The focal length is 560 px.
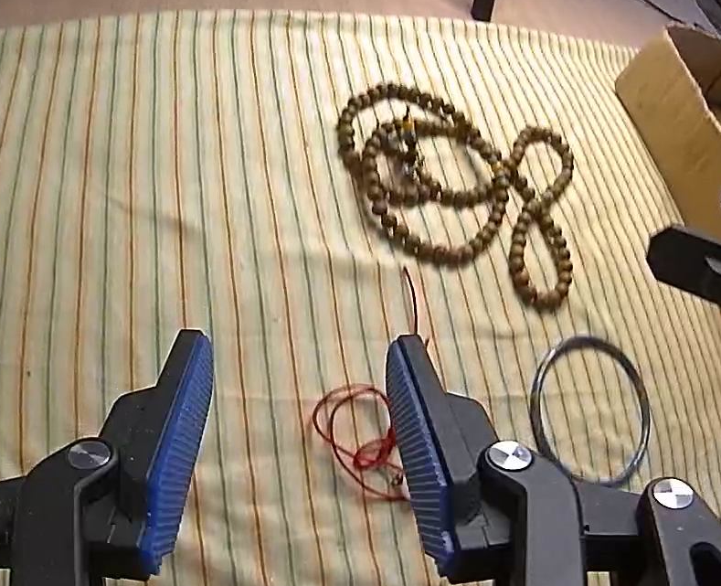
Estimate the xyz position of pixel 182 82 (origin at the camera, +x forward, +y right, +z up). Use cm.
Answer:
(22.9, -7.9, 9.3)

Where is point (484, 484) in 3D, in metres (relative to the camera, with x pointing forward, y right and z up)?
(0.081, 0.019, -0.029)

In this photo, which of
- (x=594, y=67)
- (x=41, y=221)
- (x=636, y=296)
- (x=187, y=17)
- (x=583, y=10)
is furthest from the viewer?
(x=583, y=10)

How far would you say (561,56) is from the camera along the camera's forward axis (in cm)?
34.8

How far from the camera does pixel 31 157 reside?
0.623ft

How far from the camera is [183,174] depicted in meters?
0.21

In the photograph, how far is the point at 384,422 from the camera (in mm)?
200

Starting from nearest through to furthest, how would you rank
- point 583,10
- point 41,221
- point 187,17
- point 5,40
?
point 41,221, point 5,40, point 187,17, point 583,10

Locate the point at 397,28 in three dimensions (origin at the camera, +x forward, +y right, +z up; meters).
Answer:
(0.291, 0.023, 0.147)

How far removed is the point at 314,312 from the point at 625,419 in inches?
6.03

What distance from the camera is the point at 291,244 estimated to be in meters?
0.22

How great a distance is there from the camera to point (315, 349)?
20.3 centimetres

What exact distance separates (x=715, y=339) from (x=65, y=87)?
1.199 feet

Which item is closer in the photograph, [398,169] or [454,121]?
[398,169]

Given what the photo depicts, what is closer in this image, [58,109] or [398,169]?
[58,109]

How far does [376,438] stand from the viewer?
197 mm

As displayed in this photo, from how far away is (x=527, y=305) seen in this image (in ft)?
0.80

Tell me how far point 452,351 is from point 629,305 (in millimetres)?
112

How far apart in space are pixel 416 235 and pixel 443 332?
0.04 metres

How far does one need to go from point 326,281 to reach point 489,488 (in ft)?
0.47

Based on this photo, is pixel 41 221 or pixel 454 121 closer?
pixel 41 221

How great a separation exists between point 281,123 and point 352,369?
0.11 metres

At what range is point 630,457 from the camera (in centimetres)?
23.0
